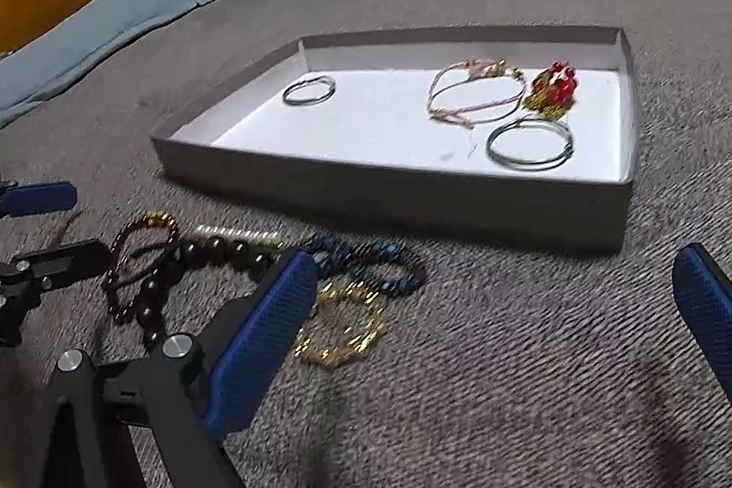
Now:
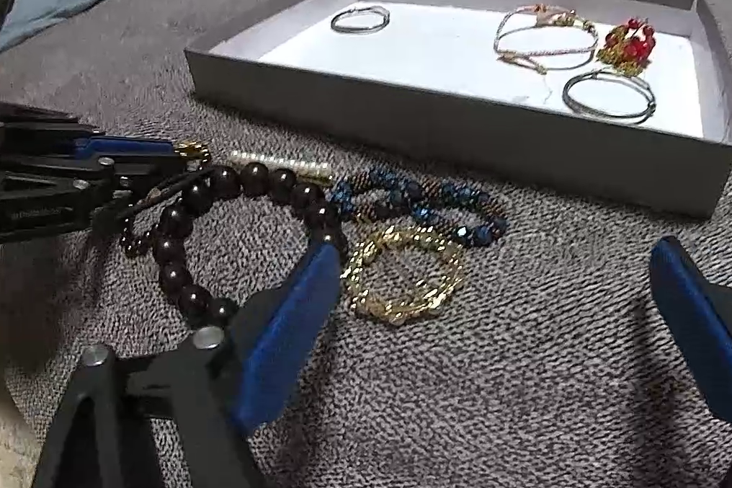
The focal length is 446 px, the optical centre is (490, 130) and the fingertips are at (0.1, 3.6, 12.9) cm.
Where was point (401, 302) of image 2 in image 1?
[335, 348]
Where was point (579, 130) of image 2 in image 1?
[490, 185]
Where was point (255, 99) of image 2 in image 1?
[215, 180]
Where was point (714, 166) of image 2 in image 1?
[608, 204]
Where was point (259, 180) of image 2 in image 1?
[220, 252]
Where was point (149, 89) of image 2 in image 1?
[123, 170]
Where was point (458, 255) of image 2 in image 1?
[383, 305]
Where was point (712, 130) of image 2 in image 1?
[622, 165]
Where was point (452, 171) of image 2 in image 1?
[383, 230]
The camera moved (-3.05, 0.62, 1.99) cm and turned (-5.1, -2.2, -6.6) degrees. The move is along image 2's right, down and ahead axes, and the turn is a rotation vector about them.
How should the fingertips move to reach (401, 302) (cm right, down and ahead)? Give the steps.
Same point in image 1: (335, 348)
Lens distortion: too large to triangulate
Depth ≈ 13.0 cm
Right of the camera ≈ -2.8 cm
Down from the camera ≈ 5.4 cm
From the fingertips = (right, down, depth) − fingertips = (-2.8, 5.4, 13.0) − (0.1, 3.6, 12.9) = (-2.9, 1.8, 0.1) cm
Between the fingers? maybe
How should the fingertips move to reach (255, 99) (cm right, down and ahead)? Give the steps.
Same point in image 1: (215, 180)
Lens distortion: too large to triangulate
Depth ≈ 20.8 cm
Right of the camera ≈ -12.2 cm
Down from the camera ≈ -1.6 cm
From the fingertips = (right, down, depth) − fingertips = (-12.2, -1.6, 20.8) − (0.1, 3.6, 12.9) = (-12.3, -5.2, 7.9) cm
Between the fingers? no
